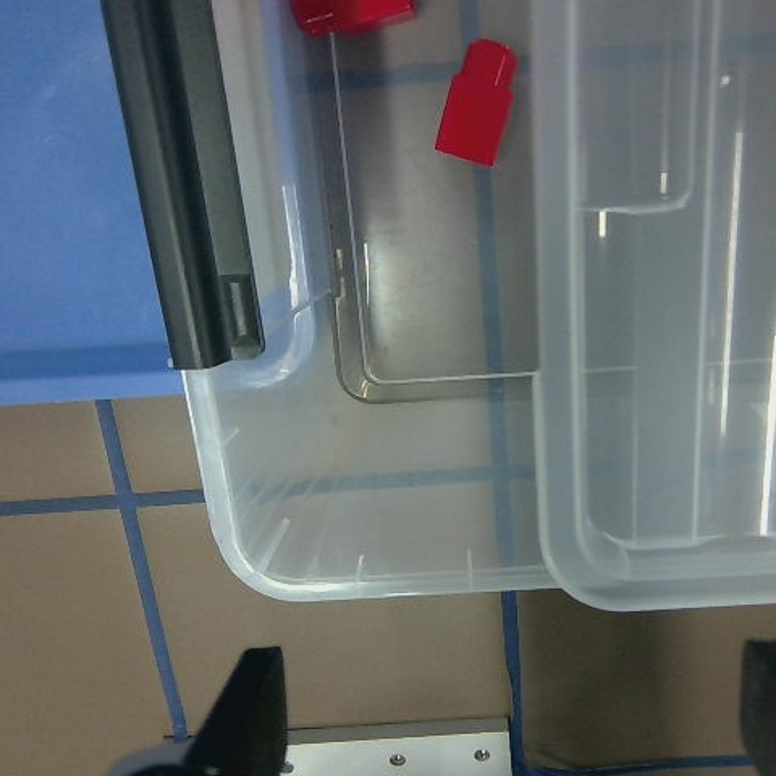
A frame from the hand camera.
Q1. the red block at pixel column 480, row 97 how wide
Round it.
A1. approx. 0.03 m

